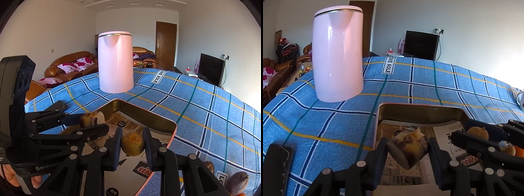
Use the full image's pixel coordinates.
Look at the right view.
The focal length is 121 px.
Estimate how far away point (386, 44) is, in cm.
287.6
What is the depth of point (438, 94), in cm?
33.5
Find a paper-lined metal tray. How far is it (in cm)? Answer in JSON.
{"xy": [421, 110], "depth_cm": 20.5}
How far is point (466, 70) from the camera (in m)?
0.429
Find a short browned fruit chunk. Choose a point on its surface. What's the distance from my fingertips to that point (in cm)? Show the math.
Where the fingertips would meet: at (407, 141), depth ≈ 13.1 cm
Short browned fruit chunk: at (409, 151), depth ≈ 9.3 cm
Ahead = object depth - fingertip depth = 9.3 - 13.1 = -3.8 cm
Right of the fingertips ≈ 0.2 cm
Down from the fingertips ≈ -0.2 cm
Total distance = √(ahead² + right² + down²) = √((-3.8)² + 0.2² + (-0.2)²) = 3.8 cm
